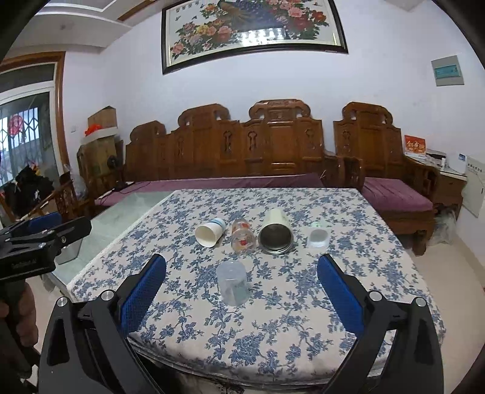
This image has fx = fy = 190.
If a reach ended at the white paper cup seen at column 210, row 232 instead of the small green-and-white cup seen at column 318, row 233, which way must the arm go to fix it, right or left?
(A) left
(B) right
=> (B) right
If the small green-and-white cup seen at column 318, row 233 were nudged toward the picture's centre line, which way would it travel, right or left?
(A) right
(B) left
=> (B) left
